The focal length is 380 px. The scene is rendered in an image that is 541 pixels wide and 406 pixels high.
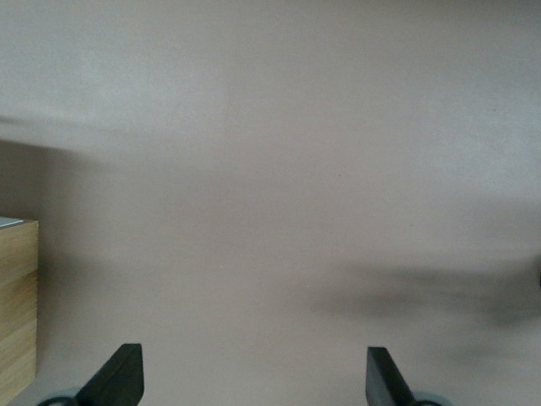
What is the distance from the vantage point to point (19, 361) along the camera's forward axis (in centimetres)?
54.8

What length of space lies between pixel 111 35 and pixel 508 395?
0.804 meters

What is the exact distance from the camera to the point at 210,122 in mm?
546

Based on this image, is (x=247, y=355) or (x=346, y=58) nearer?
(x=346, y=58)

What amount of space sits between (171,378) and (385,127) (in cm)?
50.2

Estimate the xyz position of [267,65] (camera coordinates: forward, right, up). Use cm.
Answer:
(53.5, -0.4, 19.1)

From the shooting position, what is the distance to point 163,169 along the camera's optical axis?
0.555 m

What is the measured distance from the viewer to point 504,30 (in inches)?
20.50

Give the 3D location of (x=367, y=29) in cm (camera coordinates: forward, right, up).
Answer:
(52.6, 13.4, 24.0)

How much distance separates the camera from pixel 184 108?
0.545 metres

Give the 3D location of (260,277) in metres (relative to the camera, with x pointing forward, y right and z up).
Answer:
(0.569, -0.015, -0.112)

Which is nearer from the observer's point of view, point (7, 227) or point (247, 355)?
point (7, 227)

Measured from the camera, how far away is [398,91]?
53.3cm

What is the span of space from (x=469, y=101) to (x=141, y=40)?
0.468 m

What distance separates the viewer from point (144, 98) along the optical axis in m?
0.545

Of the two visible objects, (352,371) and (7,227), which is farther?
(352,371)

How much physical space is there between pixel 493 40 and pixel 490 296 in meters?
0.371

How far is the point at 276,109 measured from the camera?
541mm

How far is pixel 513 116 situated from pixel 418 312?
31.7 centimetres

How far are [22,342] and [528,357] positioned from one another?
766 mm

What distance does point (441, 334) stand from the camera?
57.0 cm
